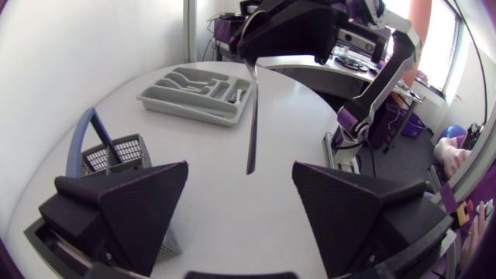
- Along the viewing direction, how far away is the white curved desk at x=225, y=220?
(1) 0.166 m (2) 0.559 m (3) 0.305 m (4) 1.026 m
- 3
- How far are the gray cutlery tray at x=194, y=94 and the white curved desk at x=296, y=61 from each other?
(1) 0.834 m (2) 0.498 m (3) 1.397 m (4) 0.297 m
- 1
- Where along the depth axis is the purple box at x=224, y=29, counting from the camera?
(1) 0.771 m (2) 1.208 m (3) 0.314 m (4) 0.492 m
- 2
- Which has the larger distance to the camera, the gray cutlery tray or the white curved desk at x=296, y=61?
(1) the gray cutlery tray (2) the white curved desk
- 2
